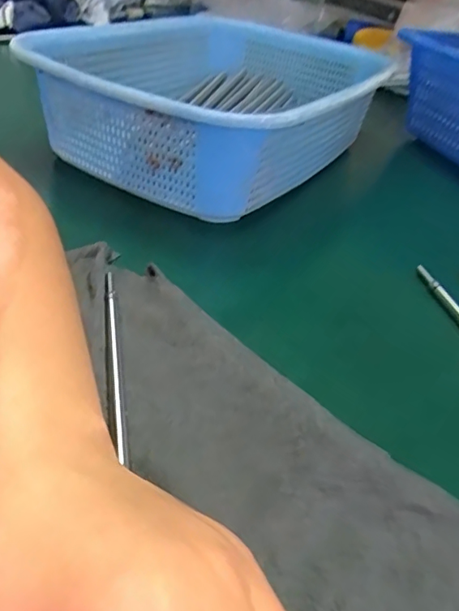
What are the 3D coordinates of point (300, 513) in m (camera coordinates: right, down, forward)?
(0.028, 0.082, 0.202)

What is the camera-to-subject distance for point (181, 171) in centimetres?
35.8

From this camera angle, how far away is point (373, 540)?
0.198 m

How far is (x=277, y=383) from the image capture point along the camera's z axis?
0.247 m

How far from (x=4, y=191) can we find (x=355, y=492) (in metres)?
0.218

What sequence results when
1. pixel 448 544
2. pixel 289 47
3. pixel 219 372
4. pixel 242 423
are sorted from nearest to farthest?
1. pixel 448 544
2. pixel 242 423
3. pixel 219 372
4. pixel 289 47

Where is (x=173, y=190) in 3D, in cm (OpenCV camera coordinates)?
(-4.1, -8.4, 37.4)

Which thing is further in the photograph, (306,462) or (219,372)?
(219,372)

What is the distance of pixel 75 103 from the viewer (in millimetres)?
365

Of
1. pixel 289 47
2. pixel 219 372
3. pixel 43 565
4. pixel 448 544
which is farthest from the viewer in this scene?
pixel 289 47

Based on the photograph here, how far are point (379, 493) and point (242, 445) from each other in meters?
0.059

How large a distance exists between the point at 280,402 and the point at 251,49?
17.60 inches

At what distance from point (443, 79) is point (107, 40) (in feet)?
1.103

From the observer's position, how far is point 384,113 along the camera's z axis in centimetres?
67.2

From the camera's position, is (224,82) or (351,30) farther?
(351,30)

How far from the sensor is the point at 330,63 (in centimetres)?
51.6

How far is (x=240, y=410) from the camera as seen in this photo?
0.778 feet

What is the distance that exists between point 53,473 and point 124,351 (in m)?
0.110

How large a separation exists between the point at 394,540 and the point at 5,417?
15.2cm

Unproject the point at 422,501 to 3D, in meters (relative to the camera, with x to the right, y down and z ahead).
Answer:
(0.077, 0.078, 0.206)

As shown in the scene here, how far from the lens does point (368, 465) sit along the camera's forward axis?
0.211 meters

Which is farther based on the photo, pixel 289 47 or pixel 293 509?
pixel 289 47

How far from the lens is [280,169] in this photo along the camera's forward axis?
0.410 meters
